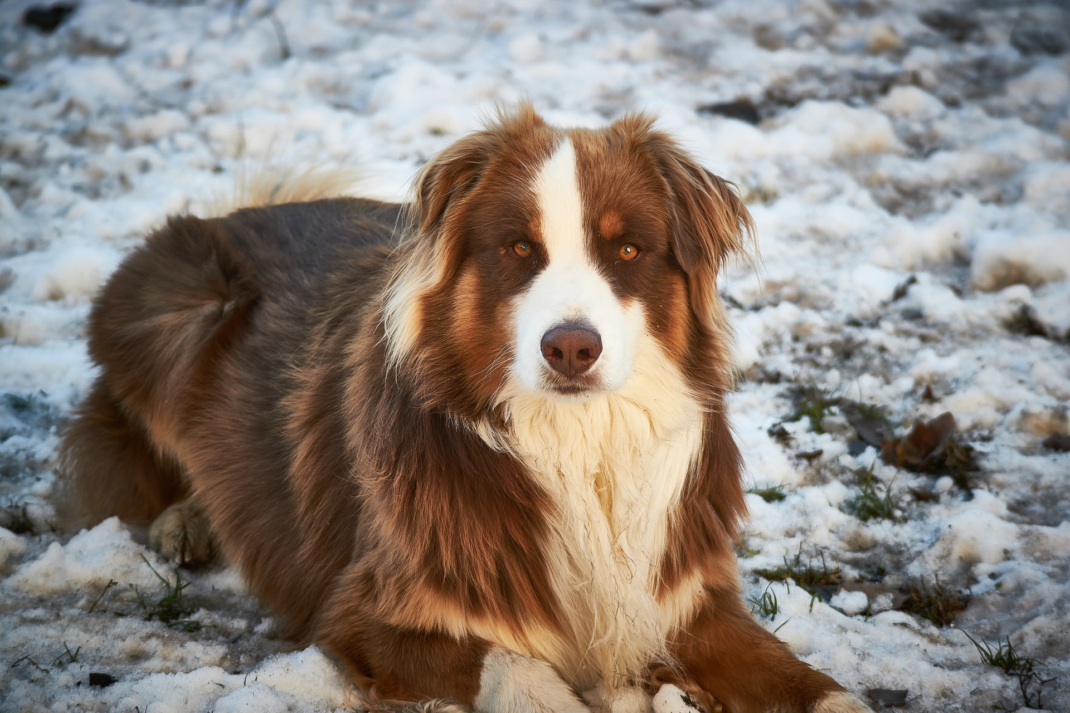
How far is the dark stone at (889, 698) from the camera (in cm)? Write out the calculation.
Edges: (866, 694), (906, 697)
Actual size ~ 12.6 cm
Apparent size = sqrt((906 - 866)**2 + (697 - 694)**2) = 40 px
Focal length ~ 890 px
Depth = focal length * actual size / apparent size = 890 * 12.6 / 40 = 280.4 cm
